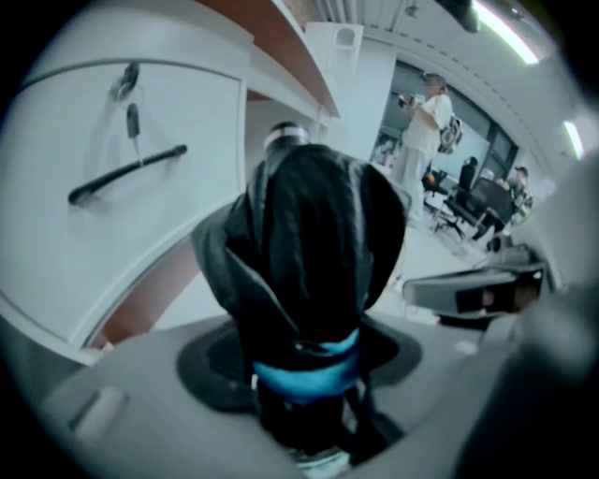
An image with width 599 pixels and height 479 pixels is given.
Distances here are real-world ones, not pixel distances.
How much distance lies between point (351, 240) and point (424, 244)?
5.405 ft

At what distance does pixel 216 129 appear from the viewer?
5.25 inches

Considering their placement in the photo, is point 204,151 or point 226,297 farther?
point 204,151

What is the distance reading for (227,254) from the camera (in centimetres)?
7.0

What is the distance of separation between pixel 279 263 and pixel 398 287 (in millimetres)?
870

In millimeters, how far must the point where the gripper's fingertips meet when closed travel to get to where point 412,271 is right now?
1068

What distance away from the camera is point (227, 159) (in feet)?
0.575

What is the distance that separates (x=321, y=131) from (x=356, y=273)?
959 mm

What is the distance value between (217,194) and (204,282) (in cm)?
18.1

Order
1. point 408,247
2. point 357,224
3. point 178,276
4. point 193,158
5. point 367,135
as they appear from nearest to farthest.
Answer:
point 357,224
point 193,158
point 178,276
point 408,247
point 367,135

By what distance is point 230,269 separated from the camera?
0.071 m

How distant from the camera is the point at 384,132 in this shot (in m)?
2.085

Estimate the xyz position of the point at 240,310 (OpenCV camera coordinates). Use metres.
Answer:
(-0.036, 0.043, 0.076)

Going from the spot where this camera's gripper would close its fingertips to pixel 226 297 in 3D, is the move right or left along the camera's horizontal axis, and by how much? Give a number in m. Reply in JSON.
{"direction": "left", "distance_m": 0.052}

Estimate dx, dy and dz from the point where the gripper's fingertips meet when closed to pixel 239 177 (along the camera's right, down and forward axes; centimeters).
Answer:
(-11.0, -15.7, 10.4)

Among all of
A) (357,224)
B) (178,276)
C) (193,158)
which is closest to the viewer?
(357,224)

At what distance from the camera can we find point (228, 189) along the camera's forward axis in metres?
0.202

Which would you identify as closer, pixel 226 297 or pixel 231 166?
pixel 226 297

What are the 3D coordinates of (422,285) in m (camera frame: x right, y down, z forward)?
(0.124, 0.048, 0.113)

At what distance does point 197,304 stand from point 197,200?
0.632ft

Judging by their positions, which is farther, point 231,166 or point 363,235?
point 231,166

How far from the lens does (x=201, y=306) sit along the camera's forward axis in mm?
217

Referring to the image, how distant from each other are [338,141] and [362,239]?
1.547m

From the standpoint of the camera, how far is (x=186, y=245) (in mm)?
173

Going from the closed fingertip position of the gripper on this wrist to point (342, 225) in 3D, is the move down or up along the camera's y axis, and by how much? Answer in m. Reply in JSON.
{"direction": "up", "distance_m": 0.060}

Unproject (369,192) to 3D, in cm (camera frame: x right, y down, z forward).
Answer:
(3.9, -2.7, 7.3)

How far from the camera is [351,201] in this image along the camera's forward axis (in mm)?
66
